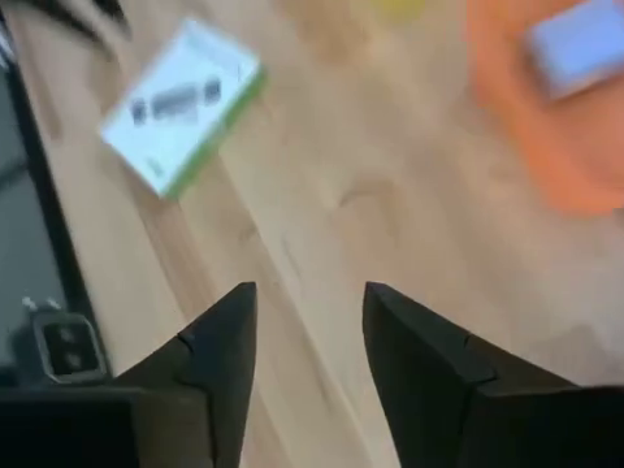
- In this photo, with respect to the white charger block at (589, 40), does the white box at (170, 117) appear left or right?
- left
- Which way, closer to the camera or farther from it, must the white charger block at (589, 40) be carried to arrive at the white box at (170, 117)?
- farther
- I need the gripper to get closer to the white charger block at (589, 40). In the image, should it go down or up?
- up
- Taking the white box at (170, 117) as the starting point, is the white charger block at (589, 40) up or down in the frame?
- up
